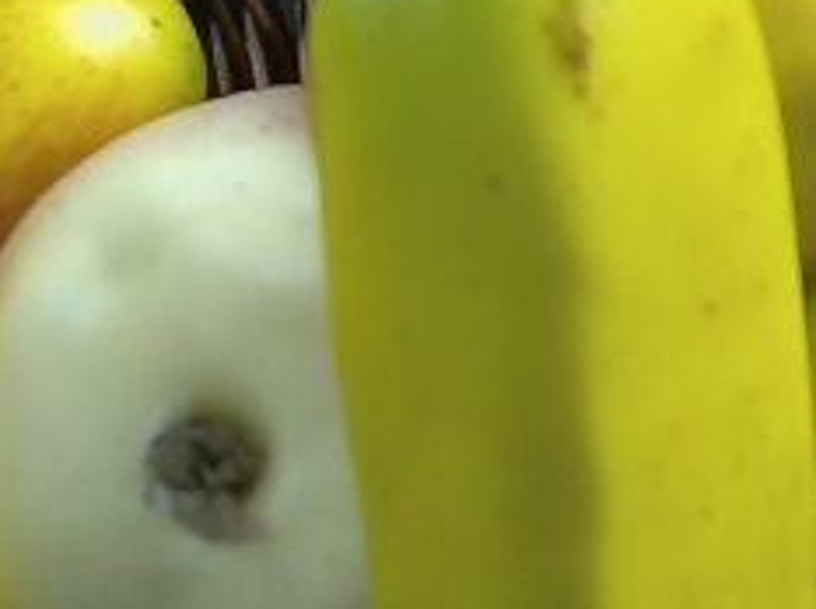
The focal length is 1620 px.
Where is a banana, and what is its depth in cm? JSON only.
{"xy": [572, 344], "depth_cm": 11.1}
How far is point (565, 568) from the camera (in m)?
0.11
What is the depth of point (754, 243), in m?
0.12
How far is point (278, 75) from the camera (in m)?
0.24
